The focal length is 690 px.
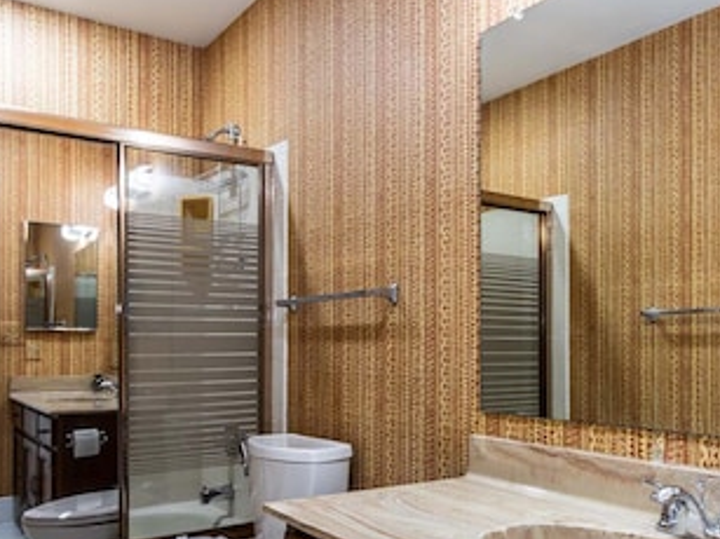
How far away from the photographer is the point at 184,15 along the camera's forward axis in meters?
3.18

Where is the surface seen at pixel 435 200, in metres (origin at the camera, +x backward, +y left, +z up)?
(-1.91, -0.21, 0.18)

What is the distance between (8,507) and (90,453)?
22.5 inches

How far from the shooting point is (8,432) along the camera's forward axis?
3280 mm

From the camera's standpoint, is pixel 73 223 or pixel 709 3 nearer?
pixel 709 3

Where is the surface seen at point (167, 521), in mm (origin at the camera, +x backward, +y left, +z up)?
(-2538, 717, -950)

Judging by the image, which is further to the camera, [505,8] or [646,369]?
[505,8]

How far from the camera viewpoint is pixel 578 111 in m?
1.54

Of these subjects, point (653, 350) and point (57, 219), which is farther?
point (57, 219)

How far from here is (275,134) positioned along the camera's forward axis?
280 centimetres

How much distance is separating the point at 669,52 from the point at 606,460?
31.7 inches

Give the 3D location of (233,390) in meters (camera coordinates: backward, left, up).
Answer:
(-2.65, 0.48, -0.47)

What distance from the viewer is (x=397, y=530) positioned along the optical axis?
3.85ft

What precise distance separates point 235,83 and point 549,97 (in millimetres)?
1878

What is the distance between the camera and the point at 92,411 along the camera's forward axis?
9.93 ft

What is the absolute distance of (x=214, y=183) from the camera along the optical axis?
2.77 meters

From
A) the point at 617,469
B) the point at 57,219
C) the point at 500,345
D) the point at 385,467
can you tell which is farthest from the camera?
the point at 57,219

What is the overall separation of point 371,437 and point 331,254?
65 cm

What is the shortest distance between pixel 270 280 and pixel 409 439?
3.41 feet

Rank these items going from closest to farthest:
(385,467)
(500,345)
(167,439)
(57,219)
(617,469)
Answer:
1. (617,469)
2. (500,345)
3. (385,467)
4. (167,439)
5. (57,219)

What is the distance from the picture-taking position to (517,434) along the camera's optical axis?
1580mm

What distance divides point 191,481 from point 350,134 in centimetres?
139

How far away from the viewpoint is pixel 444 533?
116cm
